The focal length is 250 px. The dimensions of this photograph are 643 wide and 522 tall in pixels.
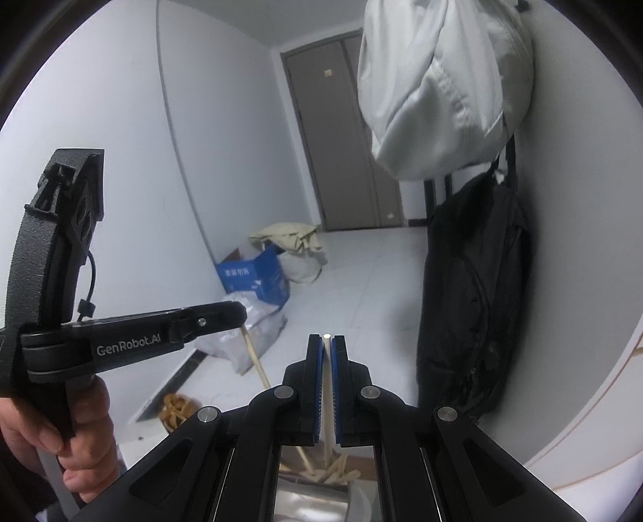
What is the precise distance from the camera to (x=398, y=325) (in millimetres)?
1117

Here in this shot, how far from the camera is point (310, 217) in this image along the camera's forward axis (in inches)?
94.98

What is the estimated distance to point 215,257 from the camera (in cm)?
131.0

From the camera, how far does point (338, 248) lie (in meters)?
2.065

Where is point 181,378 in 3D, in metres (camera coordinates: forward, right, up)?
(1.005, -0.726, -0.503)

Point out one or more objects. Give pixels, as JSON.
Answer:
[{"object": "pale utensil handle", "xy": [328, 386]}]

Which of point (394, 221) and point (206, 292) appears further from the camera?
point (394, 221)

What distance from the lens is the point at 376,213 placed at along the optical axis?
89.45 inches

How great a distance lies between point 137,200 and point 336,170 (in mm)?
1769

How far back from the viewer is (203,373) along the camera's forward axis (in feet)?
3.489

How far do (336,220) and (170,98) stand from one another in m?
1.876

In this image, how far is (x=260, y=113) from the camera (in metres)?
1.610

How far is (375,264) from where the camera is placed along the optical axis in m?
1.692

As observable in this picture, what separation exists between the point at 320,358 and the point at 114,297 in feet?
3.559

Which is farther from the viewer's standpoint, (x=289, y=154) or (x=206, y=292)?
(x=289, y=154)

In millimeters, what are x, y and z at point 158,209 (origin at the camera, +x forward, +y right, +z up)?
(939, -792, 318)

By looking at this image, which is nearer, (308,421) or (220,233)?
(308,421)

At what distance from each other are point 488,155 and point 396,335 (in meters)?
0.962
